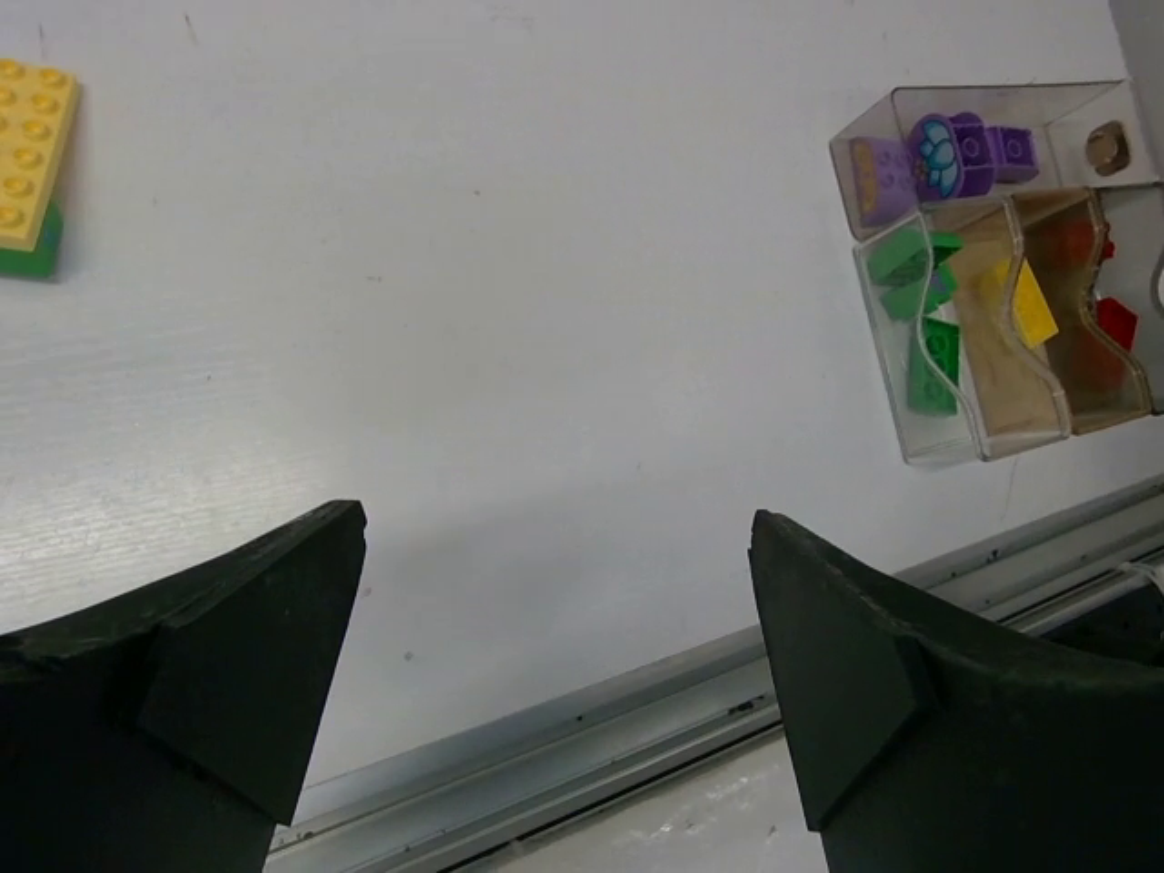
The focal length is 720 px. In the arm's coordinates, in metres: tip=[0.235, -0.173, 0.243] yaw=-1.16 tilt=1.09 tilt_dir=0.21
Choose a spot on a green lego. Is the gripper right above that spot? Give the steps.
Green lego: pixel (932, 399)
Going straight down, the gripper lands at: (407, 544)
Gap right in the image ≈ 0.315 m
Gap up in the image ≈ 0.096 m
Image right, in the arm's axes = (cos(yaw), sin(yaw)) = (cos(-1.16), sin(-1.16)) = (0.399, -0.917)
Image up, in the arm's axes = (-sin(yaw), cos(yaw)) = (0.917, 0.399)
Move = gap right · image right + gap up · image up = 0.315 · (0.399, -0.917) + 0.096 · (0.917, 0.399) = (0.214, -0.251) m
Goal = tip + move = (0.235, -0.173) + (0.214, -0.251) = (0.449, -0.424) m
Length of the move = √(0.214² + (-0.251)²) = 0.330 m
Lined up (within 0.02 m)? 0.330 ≥ 0.02, so no
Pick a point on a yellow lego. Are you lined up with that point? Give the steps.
Yellow lego: pixel (39, 95)
Going straight down, the gripper lands at: (407, 544)
Gap right in the image ≈ -0.175 m
Gap up in the image ≈ 0.194 m
Image right, in the arm's axes = (cos(yaw), sin(yaw)) = (cos(-1.16), sin(-1.16)) = (0.399, -0.917)
Image up, in the arm's axes = (-sin(yaw), cos(yaw)) = (0.917, 0.399)
Move = gap right · image right + gap up · image up = -0.175 · (0.399, -0.917) + 0.194 · (0.917, 0.399) = (0.108, 0.238) m
Goal = tip + move = (0.235, -0.173) + (0.108, 0.238) = (0.343, 0.065) m
Length of the move = √(0.108² + 0.238²) = 0.261 m
Lined up (within 0.02 m)? 0.261 ≥ 0.02, so no
